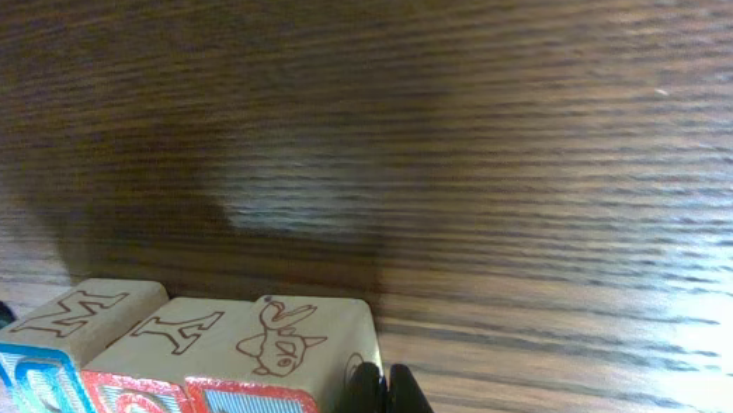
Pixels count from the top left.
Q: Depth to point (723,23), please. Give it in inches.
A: 2.6 in
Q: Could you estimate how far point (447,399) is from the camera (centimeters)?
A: 10.8 cm
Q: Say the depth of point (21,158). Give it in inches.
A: 5.0 in
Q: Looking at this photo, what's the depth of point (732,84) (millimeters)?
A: 67 mm
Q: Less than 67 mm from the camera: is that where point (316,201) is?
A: No
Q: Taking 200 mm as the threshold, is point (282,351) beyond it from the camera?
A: No
